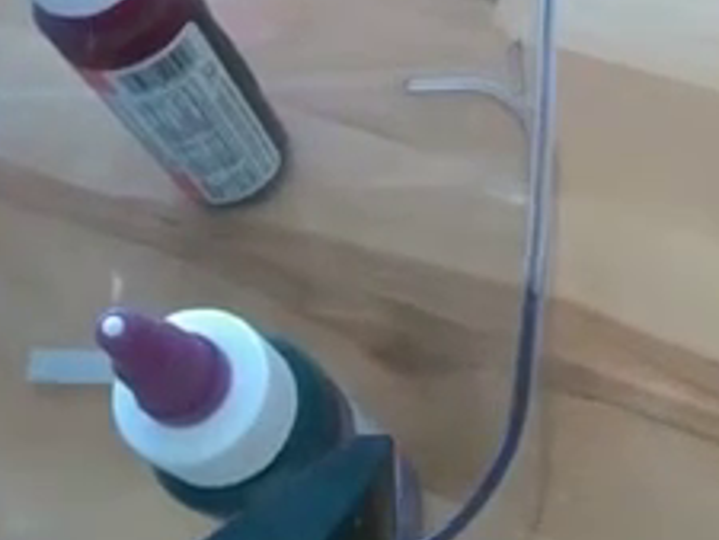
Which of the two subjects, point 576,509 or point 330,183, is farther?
point 330,183

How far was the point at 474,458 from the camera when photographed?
259 mm

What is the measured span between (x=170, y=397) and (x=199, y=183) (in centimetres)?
13.9

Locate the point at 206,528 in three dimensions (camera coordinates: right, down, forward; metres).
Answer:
(-0.038, 0.066, 0.272)

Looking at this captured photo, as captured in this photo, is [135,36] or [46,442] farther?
[46,442]

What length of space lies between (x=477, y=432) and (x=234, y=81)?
0.107 metres

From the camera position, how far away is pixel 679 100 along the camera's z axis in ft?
0.932

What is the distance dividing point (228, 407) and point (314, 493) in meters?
0.078

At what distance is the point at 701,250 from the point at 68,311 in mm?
177

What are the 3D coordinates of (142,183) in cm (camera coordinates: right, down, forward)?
(-6.2, -2.5, 32.2)

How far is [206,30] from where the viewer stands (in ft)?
0.832

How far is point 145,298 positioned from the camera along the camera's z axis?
305mm

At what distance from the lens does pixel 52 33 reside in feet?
0.793

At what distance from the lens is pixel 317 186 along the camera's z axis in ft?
1.000

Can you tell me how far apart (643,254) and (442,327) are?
0.056 meters

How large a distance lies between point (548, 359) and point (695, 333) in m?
0.038

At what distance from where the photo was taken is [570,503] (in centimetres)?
24.8

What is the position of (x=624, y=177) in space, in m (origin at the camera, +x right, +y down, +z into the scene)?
(0.073, -0.025, 0.279)

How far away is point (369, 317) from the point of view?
0.283 meters

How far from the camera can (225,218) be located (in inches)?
12.15

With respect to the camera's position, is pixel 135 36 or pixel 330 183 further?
pixel 330 183
